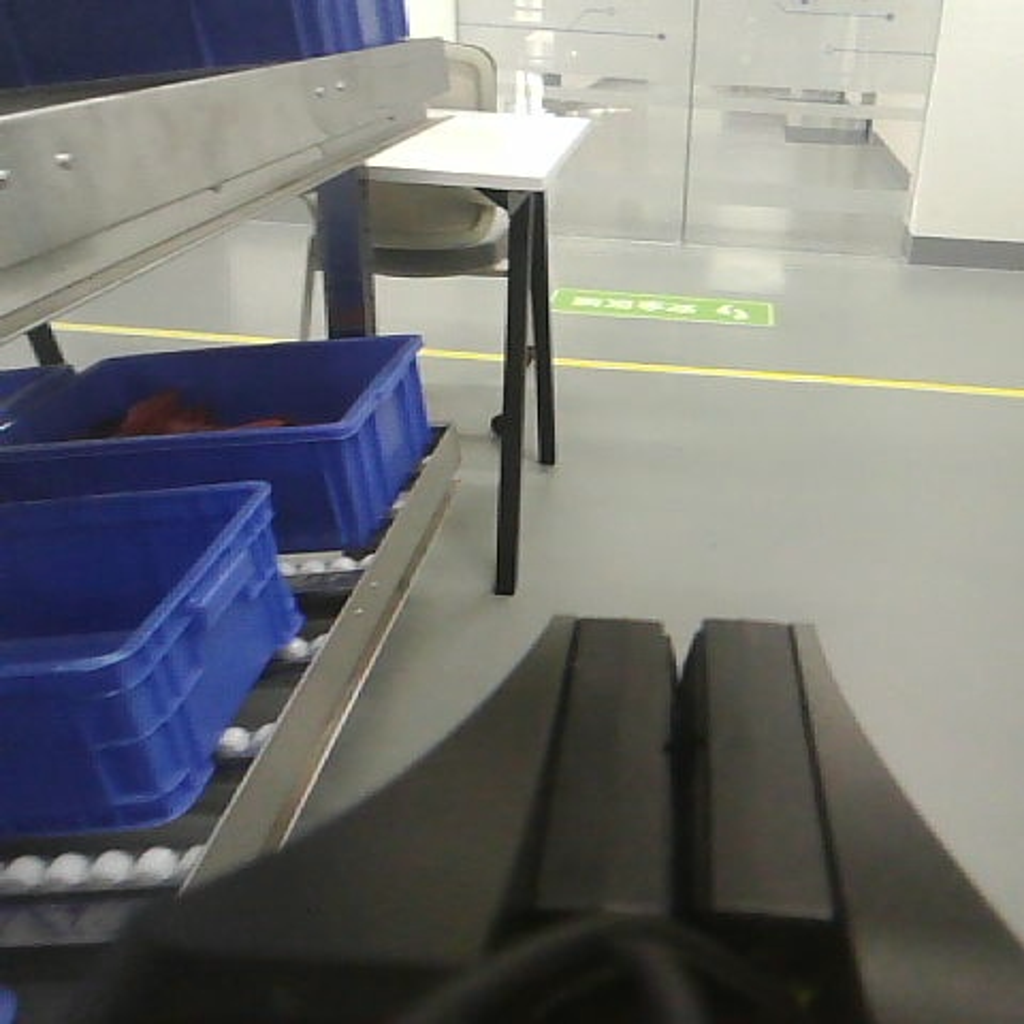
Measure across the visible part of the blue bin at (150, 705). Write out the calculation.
True size ~ 29.2 cm
Edges: (150, 493), (150, 824)
Size in the image = 824 - 493 = 331 px
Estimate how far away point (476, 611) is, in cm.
188.2
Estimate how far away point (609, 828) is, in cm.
7.9
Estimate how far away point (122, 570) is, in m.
0.989
